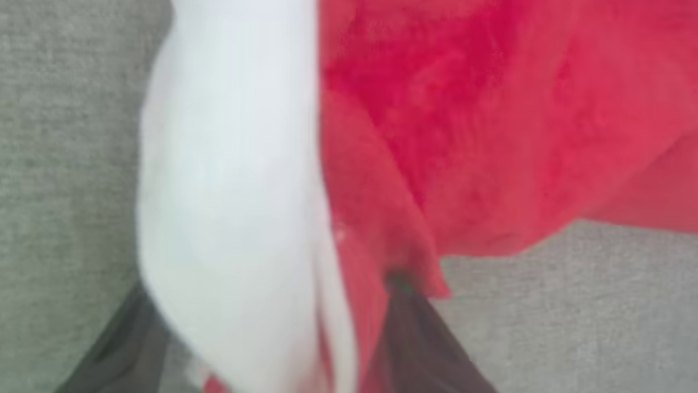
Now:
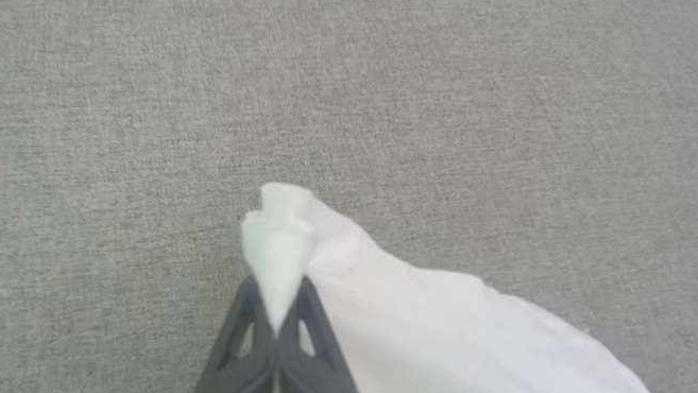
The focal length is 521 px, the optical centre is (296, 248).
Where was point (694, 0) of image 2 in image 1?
out of view
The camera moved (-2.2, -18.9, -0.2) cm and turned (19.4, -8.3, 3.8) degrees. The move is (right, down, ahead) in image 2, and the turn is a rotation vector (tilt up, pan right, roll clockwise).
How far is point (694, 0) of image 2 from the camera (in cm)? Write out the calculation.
In image 1: out of view, so can't triangulate
Depth ≈ 26.4 cm
